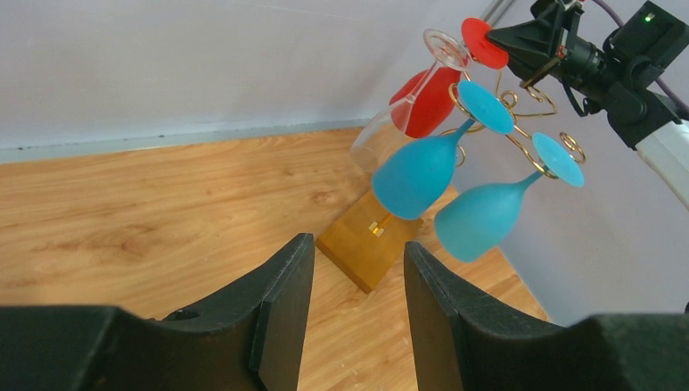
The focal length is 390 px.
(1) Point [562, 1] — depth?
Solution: Approximately 20.0 in
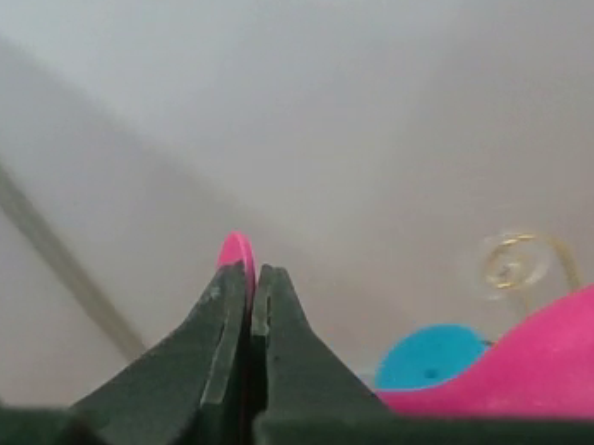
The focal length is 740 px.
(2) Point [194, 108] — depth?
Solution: Approximately 32.7 in
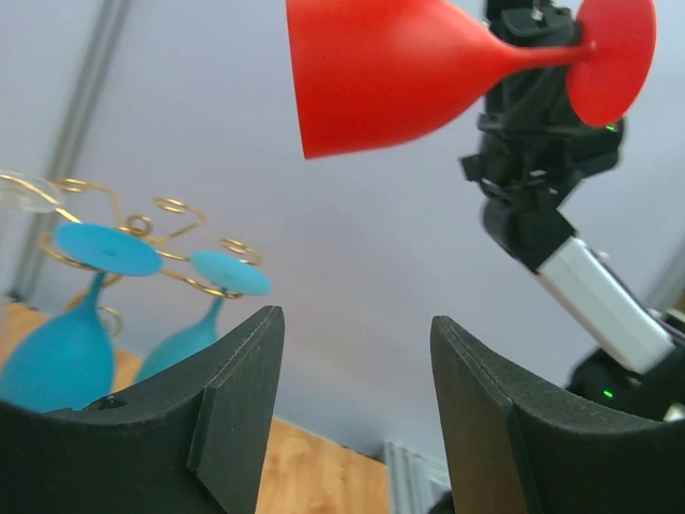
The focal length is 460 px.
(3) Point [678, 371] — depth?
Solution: Approximately 17.9 in
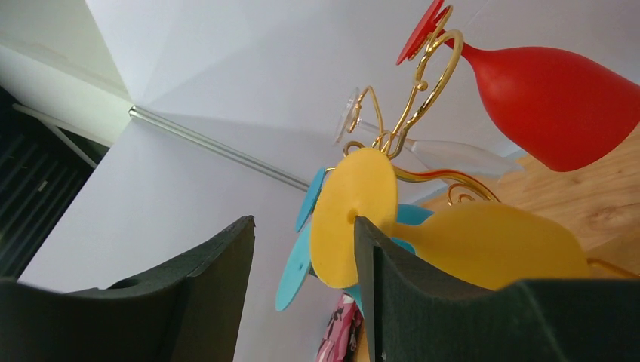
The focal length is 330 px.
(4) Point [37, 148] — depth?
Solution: Approximately 84.6 in
